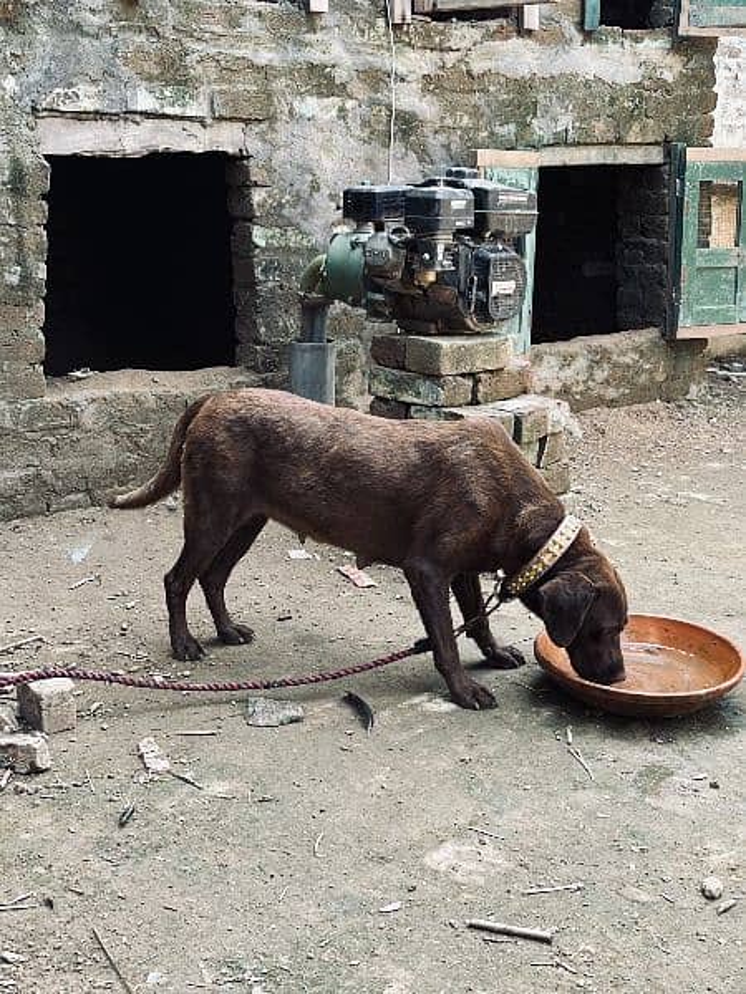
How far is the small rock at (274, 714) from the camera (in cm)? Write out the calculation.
Opposite edges: (246, 711), (304, 719)
Actual size ≈ 21.3 cm
Size in pixels = √((304 - 246)² + (719 - 711)²) = 59 px
Focal length ≈ 1290 px
Depth = focal length · actual size / size in pixels = 1290 · 21.3 / 59 = 465.7 cm
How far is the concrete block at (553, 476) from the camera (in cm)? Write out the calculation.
Opposite edges: (558, 462), (558, 495)
Actual size ≈ 17.8 cm
Size in pixels = 495 - 462 = 33 px
Depth = focal length · actual size / size in pixels = 1290 · 17.8 / 33 = 695.8 cm
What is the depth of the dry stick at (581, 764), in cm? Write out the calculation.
Opposite edges: (568, 746), (595, 779)
Actual size ≈ 14.6 cm
Size in pixels = √((595 - 568)² + (779 - 746)²) = 43 px
Depth = focal length · actual size / size in pixels = 1290 · 14.6 / 43 = 438.0 cm
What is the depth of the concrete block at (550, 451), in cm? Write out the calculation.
Opposite edges: (546, 435), (546, 468)
Actual size ≈ 17.2 cm
Size in pixels = 468 - 435 = 33 px
Depth = focal length · actual size / size in pixels = 1290 · 17.2 / 33 = 672.4 cm
